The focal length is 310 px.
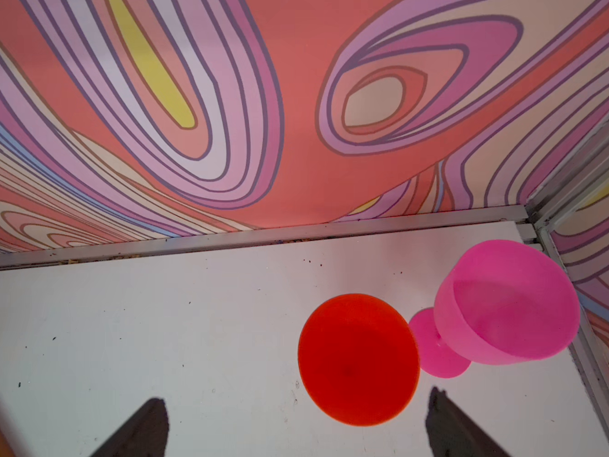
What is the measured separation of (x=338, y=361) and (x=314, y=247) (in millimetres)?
227

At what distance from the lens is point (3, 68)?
0.855 ft

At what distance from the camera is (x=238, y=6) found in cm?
23.7

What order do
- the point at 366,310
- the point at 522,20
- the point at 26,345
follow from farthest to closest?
the point at 26,345 > the point at 522,20 > the point at 366,310

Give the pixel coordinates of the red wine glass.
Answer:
(357, 361)

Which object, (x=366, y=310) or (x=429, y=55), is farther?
(x=429, y=55)

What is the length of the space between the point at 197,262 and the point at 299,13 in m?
0.321

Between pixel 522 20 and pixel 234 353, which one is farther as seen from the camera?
pixel 234 353

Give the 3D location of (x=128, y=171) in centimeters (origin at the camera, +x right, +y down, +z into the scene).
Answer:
(-21.6, -6.5, 36.7)

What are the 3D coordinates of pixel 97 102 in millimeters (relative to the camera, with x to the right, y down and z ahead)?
(-201, -114, 293)

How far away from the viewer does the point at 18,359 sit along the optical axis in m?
0.392

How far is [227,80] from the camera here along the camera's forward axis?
11.20 inches

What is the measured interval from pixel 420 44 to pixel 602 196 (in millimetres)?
309

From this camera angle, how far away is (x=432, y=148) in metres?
0.366

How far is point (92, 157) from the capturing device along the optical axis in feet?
1.137

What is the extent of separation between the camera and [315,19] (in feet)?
0.816

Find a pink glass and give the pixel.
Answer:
[507, 303]

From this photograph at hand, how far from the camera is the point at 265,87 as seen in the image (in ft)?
0.959

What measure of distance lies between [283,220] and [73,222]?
0.310m
